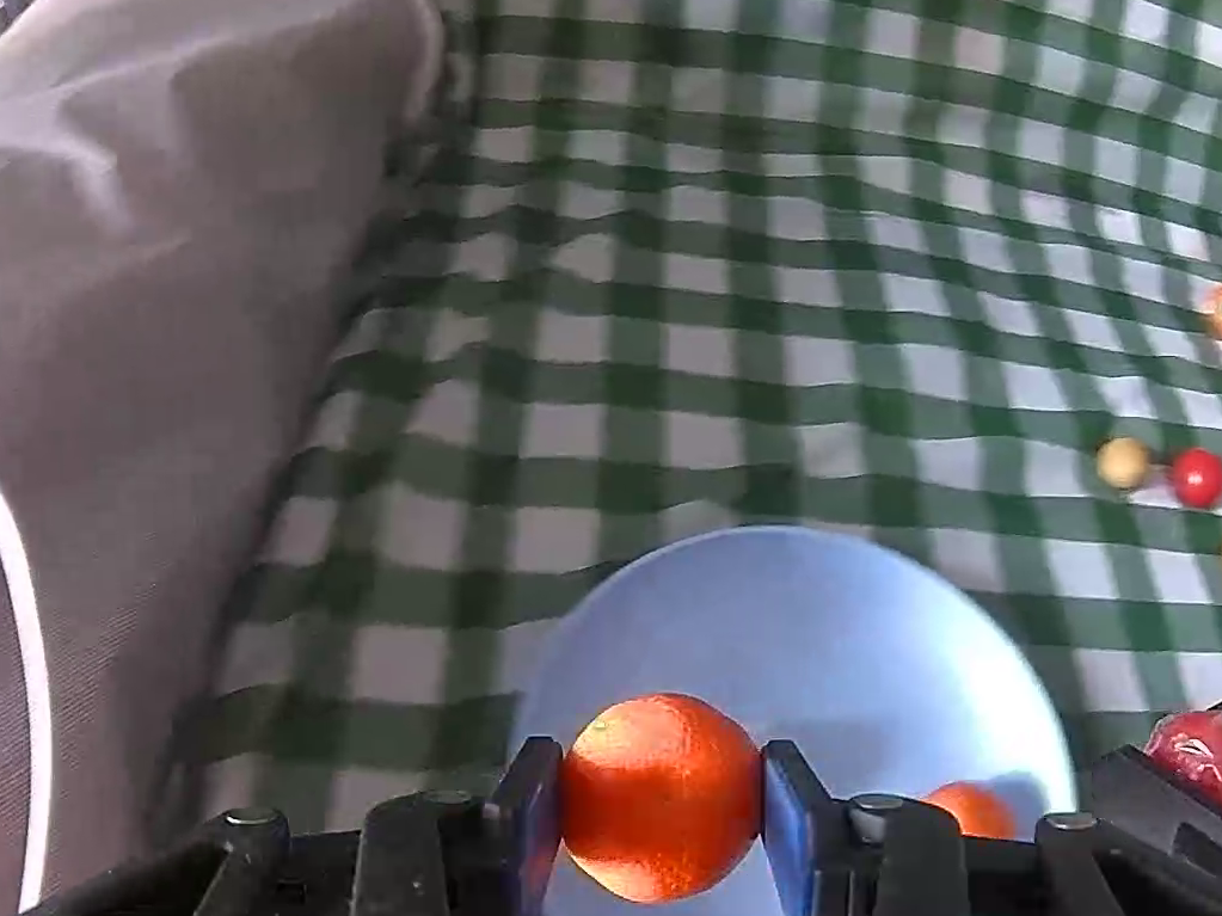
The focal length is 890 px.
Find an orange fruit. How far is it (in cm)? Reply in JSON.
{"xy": [661, 785], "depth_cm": 13.0}
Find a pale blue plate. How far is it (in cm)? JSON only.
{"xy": [833, 645], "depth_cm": 33.4}
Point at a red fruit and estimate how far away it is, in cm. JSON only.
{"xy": [1198, 478], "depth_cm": 40.1}
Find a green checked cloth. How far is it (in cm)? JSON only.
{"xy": [892, 96], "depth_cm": 52.2}
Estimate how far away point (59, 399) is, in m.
0.20
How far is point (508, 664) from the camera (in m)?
0.31
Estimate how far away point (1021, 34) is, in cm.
49.2
